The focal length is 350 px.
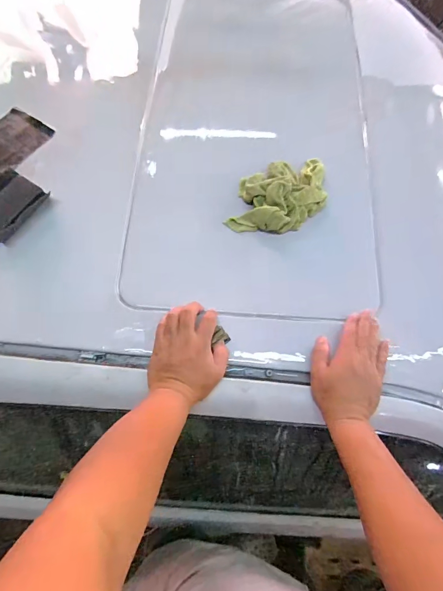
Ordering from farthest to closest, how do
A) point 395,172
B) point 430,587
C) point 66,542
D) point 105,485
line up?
point 395,172 → point 430,587 → point 105,485 → point 66,542

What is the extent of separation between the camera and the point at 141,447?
0.338 meters

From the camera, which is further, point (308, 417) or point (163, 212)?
point (163, 212)

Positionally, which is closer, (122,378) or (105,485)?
(105,485)

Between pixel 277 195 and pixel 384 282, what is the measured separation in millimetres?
683

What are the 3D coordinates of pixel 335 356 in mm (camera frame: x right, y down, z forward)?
(166, 88, 510)

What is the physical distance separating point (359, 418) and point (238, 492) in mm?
383

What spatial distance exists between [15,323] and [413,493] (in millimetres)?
592

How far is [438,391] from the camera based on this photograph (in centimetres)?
67.7

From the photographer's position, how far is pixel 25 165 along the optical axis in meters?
0.635

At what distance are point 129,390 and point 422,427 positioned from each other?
0.478 metres

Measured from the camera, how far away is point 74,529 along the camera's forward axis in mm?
220

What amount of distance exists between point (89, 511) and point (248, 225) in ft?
1.559

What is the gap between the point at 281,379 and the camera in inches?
21.47

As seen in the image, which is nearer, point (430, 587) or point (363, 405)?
point (430, 587)

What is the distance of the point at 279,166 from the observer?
24.94 inches

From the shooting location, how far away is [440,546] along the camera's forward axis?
34.2 cm

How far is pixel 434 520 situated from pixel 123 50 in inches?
38.35

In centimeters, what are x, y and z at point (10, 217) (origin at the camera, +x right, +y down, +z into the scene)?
(-35.4, -13.1, 58.9)

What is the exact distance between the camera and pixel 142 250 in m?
0.622

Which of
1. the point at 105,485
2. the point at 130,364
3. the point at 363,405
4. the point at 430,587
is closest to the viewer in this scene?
the point at 105,485

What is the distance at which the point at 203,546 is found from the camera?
61.8cm

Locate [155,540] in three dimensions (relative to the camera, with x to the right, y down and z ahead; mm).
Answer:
(-146, 542, 776)
